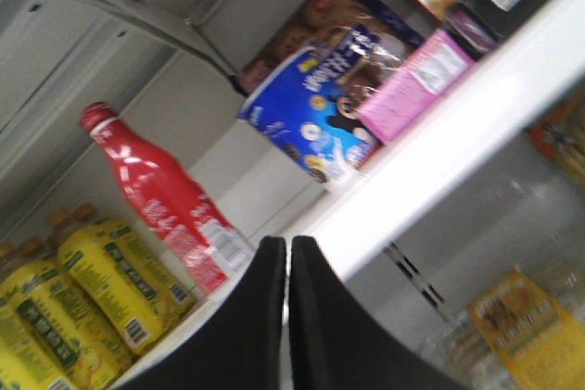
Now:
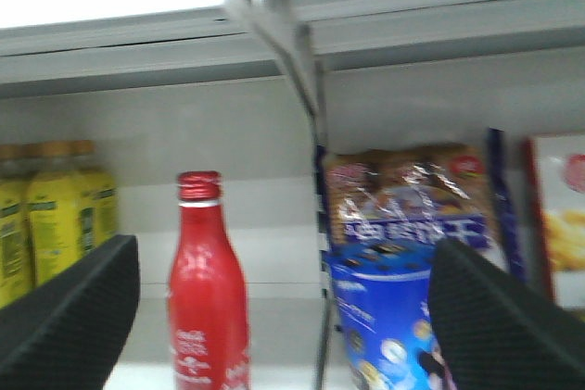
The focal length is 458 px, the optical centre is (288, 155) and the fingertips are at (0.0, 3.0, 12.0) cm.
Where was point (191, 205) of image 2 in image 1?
[97, 130]
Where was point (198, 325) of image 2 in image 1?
[150, 195]
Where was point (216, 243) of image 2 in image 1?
[129, 141]
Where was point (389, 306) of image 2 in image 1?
[285, 103]
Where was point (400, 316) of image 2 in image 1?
[297, 104]
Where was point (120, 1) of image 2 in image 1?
out of view
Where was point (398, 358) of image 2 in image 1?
[318, 133]
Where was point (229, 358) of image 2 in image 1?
[187, 203]
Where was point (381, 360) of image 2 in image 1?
[310, 145]
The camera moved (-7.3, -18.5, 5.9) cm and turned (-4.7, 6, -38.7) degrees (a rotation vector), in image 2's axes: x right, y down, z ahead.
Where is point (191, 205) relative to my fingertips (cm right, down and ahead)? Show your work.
In image 1: (97, 130)
Lens distortion: small
With the camera's turn undone = (97, 130) rotated by (4.7, -6, 38.7) degrees = (113, -45)
Shift in y = -45 - 205 = -250 px
Pixels from centre = -45 - 155 = -200 px
Depth = (focal length · move down - pixels from centre · move ahead) / shift = (458 · (-18.5) - (-200) · 5.9) / (-250) = (-8473 - (-1180)) / (-250) = -7293 / (-250) = 29.2 cm
Right of the camera = (x - centre x) · depth / focal length = (191 - 288) · 29.2 / 458 = -6.2 cm
Down from the camera = (y - centre y) · depth / focal length = (205 - 155) · 29.2 / 458 = 3.2 cm
From the fingertips = (right, down, depth) - fingertips = (-6.2, 3.2, 29.2) - (0.0, 3.0, 12.0) = (-6.2, 0.2, 17.2) cm
Between the fingers? no
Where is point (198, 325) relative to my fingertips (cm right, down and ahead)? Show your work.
In image 1: (150, 195)
Lens distortion: small
With the camera's turn undone = (150, 195) rotated by (4.7, -6, 38.7) degrees = (117, 46)
Shift in y = 46 - 325 = -279 px
Pixels from centre = 46 - 155 = -109 px
Depth = (focal length · move down - pixels from centre · move ahead) / shift = (458 · (-18.5) - (-109) · 5.9) / (-279) = (-8473 - (-643.1)) / (-279) = -7829.9 / (-279) = 28.1 cm
Right of the camera = (x - centre x) · depth / focal length = (198 - 288) · 28.1 / 458 = -5.5 cm
Down from the camera = (y - centre y) · depth / focal length = (325 - 155) · 28.1 / 458 = 10.4 cm
From the fingertips = (right, down, depth) - fingertips = (-5.5, 10.4, 28.1) - (0.0, 3.0, 12.0) = (-5.5, 7.4, 16.1) cm
Between the fingers? no
